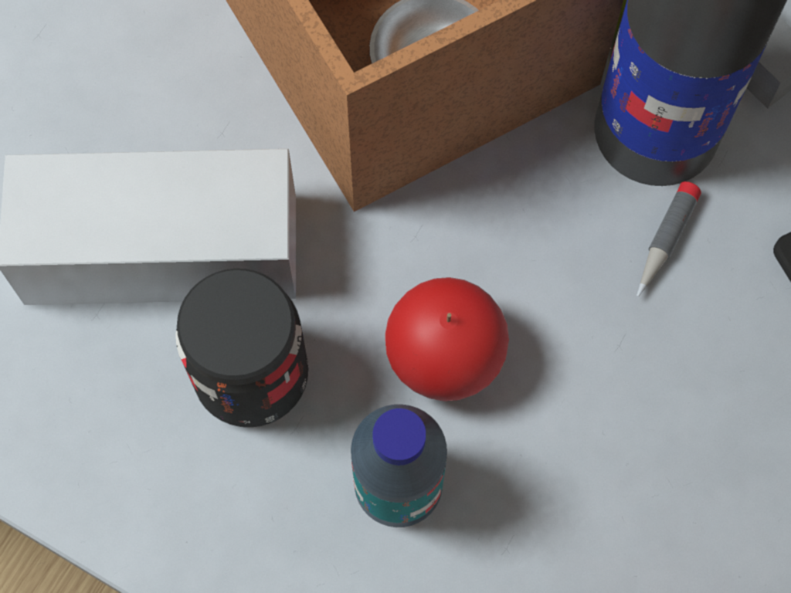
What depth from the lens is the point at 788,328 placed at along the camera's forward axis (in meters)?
0.987

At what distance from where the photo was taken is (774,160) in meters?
1.030

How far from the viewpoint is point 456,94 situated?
3.068 ft

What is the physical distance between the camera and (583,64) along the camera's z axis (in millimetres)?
1002

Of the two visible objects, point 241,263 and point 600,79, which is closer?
point 241,263

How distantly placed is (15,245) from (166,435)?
155 millimetres

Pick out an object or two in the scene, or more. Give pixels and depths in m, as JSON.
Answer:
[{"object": "bottle", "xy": [398, 465], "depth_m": 0.840}, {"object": "box", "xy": [144, 223], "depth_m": 0.933}]

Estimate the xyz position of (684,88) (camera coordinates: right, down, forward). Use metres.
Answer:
(0.174, -0.126, 0.891)

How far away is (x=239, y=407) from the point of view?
91.2 centimetres

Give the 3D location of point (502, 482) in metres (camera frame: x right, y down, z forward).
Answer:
(0.069, 0.119, 0.951)

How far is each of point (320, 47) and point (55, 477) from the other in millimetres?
327

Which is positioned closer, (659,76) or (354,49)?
(659,76)

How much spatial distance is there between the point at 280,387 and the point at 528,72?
0.864 feet

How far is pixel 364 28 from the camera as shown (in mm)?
1062

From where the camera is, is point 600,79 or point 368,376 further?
point 600,79

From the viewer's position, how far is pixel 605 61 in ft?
3.339

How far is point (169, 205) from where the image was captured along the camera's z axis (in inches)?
36.89

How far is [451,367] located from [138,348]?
21.7 centimetres
